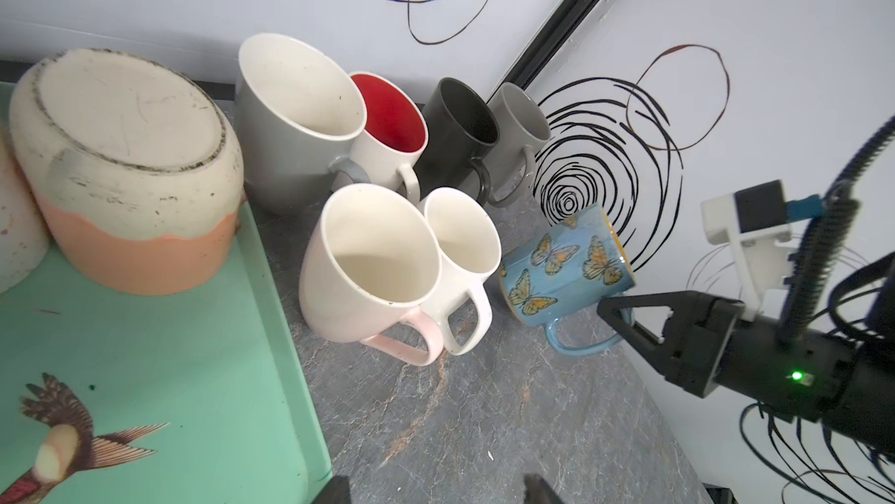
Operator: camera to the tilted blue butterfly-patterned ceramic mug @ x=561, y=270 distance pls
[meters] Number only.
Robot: 0.312
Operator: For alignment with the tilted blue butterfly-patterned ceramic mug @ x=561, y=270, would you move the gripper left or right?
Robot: right
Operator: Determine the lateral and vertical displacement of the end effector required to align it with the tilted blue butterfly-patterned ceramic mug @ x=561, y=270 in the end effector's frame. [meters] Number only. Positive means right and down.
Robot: [0.117, 0.031]
